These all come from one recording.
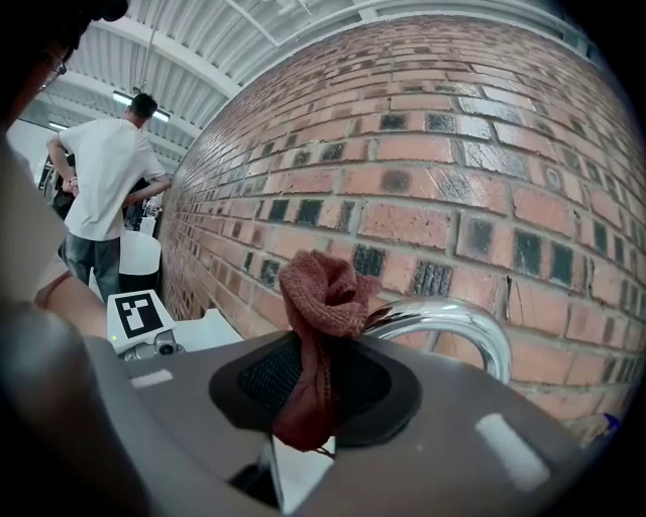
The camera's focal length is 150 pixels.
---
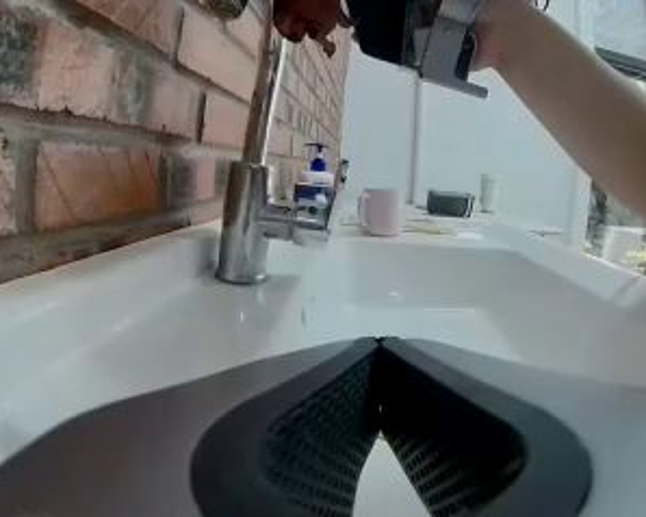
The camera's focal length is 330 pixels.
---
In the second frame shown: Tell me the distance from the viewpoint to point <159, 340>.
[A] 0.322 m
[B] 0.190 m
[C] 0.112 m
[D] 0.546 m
[B]
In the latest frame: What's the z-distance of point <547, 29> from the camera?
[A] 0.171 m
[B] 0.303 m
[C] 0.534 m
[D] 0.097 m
[A]
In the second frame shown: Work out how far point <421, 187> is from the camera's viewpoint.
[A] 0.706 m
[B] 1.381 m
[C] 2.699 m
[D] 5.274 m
[B]
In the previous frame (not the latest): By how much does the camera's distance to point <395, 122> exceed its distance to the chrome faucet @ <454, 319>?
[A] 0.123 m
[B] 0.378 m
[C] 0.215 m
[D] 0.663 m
[A]
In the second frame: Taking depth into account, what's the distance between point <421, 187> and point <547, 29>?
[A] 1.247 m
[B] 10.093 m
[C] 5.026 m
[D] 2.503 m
[A]
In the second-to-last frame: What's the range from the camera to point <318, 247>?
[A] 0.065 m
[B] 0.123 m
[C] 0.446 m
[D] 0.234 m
[D]
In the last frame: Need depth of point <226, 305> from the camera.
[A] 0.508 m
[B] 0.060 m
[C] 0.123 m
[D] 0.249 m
[D]
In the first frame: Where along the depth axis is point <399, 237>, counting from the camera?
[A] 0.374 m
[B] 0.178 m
[B]
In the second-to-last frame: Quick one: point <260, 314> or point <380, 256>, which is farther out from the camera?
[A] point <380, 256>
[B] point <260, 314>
[B]
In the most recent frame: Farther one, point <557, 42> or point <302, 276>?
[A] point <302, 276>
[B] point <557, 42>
[A]
